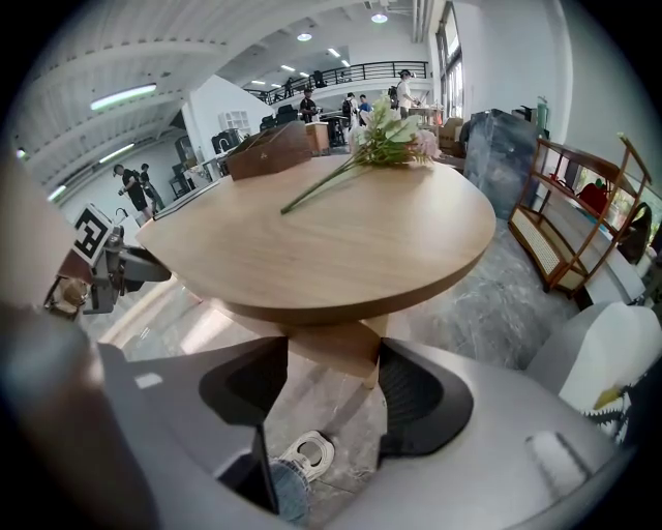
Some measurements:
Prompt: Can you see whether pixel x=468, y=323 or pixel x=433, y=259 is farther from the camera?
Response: Pixel x=468, y=323

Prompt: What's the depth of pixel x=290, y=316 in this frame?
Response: Approximately 0.062 m

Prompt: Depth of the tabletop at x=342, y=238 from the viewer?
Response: Approximately 0.089 m

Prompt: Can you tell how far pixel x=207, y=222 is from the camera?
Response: Approximately 0.135 m

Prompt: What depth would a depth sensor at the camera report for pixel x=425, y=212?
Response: Approximately 0.114 m

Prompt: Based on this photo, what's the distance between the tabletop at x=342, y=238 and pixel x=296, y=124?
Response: Approximately 0.427 m

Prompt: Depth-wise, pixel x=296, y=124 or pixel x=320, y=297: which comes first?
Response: Pixel x=320, y=297

